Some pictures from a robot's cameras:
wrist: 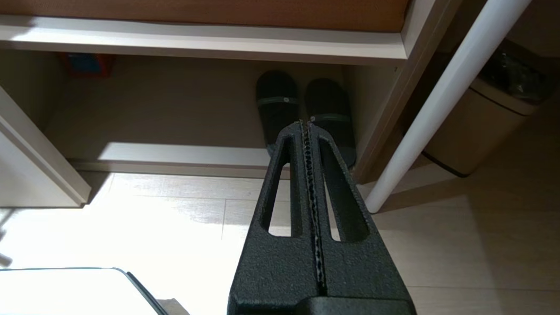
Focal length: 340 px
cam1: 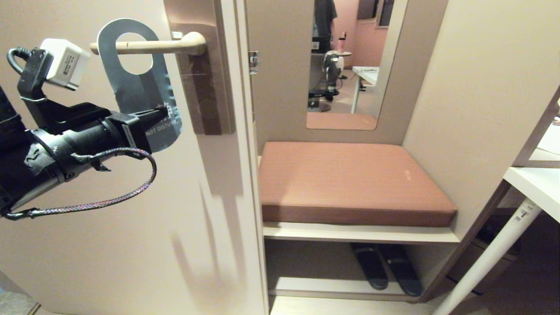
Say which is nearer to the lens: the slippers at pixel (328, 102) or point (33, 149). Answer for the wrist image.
Point (33, 149), I think.

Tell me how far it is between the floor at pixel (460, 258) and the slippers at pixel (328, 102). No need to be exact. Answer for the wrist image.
roughly 492 millimetres

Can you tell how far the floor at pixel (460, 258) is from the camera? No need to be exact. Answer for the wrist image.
Roughly 819 millimetres from the viewpoint.

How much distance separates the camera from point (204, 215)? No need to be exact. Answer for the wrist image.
829 millimetres, roughly.

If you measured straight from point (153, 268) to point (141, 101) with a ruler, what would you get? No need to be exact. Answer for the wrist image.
approx 434 millimetres

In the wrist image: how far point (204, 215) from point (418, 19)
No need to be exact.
My estimate is 613 millimetres.

